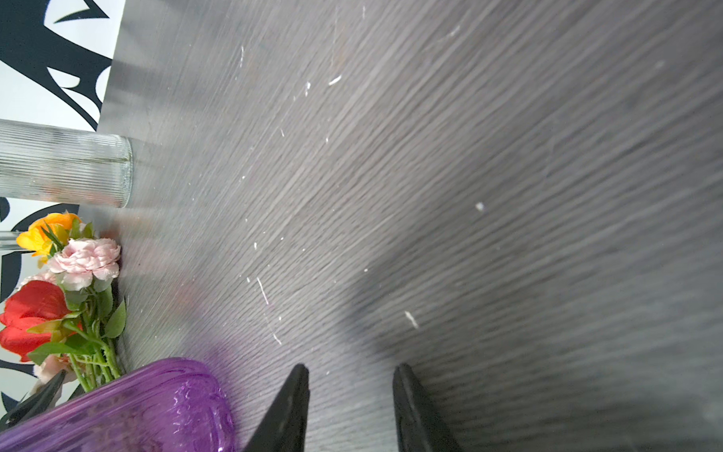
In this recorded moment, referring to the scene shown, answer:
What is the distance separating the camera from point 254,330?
0.514 ft

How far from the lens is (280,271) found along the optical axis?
0.14m

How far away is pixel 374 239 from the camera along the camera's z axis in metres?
0.10

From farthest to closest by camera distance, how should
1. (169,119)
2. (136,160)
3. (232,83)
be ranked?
(136,160) > (169,119) > (232,83)

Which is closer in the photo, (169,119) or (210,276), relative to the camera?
(210,276)

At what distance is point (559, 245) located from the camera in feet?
0.23

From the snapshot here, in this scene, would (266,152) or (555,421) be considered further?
(266,152)

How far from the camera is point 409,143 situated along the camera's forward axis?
0.313ft

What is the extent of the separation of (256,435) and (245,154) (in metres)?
0.14

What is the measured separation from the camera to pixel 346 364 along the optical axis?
0.373 ft

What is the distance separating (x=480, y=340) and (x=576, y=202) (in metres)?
0.04

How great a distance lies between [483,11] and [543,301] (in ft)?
0.26

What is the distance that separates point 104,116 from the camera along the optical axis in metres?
0.44

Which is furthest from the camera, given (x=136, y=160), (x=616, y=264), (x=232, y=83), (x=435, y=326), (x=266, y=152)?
(x=136, y=160)

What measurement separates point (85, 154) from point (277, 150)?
31.1cm

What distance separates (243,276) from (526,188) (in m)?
0.15

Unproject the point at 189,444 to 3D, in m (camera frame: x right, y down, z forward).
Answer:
(-0.102, 0.121, 0.157)

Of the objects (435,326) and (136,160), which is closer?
(435,326)

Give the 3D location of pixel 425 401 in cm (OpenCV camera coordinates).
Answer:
(1.7, 4.5, 7.5)

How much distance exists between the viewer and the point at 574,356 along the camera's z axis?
0.07m

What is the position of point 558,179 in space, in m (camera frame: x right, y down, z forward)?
(0.051, -0.011, 0.070)

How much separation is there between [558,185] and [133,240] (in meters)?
0.42

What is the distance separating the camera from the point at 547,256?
0.07m
